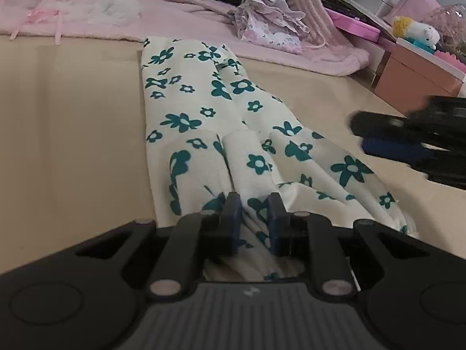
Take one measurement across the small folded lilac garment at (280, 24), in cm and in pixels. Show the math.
Physical span ≈ 18.4 cm
Edges: (233, 13), (309, 32)
Span in the image = sqrt((309 - 233)^2 + (32 - 13)^2) = 78 px
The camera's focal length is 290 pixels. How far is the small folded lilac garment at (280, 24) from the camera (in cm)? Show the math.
Depth = focal length * physical span / span in the image = 290 * 18.4 / 78 = 68.4 cm
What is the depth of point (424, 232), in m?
0.235
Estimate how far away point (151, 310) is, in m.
0.051
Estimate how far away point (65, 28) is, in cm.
36.3
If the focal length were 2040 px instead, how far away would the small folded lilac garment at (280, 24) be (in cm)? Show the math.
Depth = focal length * physical span / span in the image = 2040 * 18.4 / 78 = 481.2 cm
